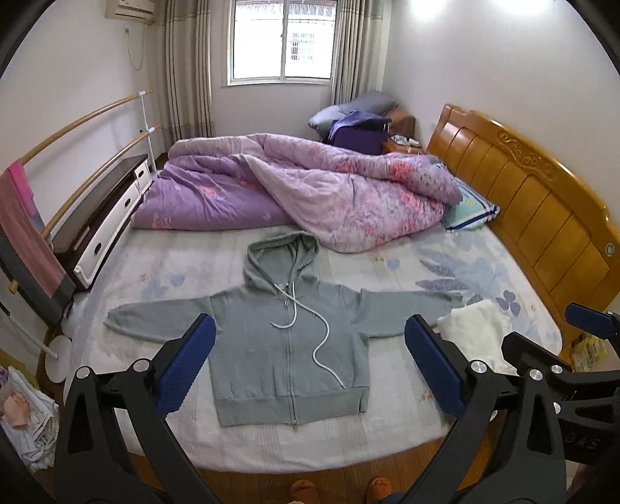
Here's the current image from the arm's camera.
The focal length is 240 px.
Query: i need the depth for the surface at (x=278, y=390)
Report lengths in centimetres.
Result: approx. 56.1 cm
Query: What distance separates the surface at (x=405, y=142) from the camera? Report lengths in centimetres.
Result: approx. 205.9 cm
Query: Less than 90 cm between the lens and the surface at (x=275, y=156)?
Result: nope
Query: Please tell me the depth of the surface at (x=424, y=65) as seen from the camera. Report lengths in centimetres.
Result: approx. 171.6 cm
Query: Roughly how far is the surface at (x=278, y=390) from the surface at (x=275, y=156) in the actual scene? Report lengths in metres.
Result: approx. 1.316 m
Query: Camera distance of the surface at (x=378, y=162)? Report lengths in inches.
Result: approx. 43.8 in
